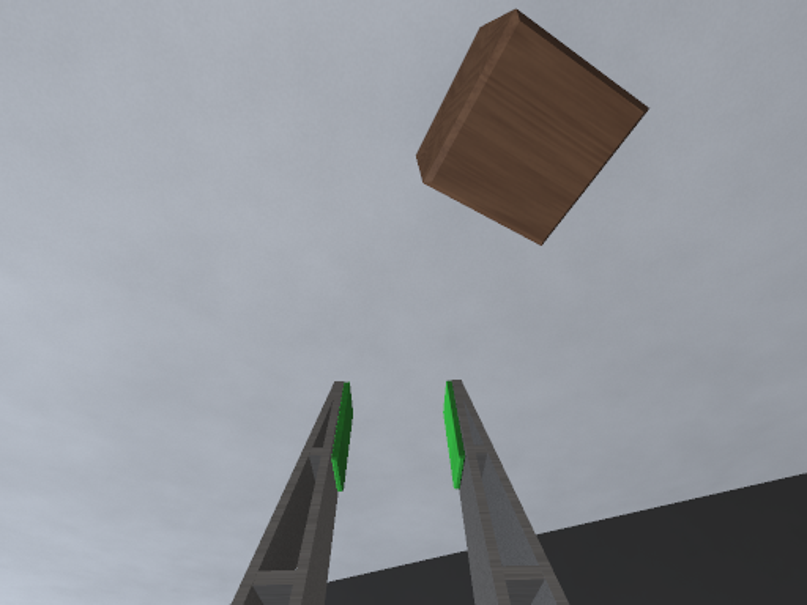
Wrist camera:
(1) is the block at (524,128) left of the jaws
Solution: No.
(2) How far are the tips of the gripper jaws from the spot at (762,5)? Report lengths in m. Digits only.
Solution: 0.141
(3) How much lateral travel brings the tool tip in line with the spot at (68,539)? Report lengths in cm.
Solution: left: 21.2
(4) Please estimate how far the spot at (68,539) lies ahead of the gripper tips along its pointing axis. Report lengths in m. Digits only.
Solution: 0.026
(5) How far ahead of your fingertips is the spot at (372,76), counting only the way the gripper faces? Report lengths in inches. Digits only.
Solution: 1.0
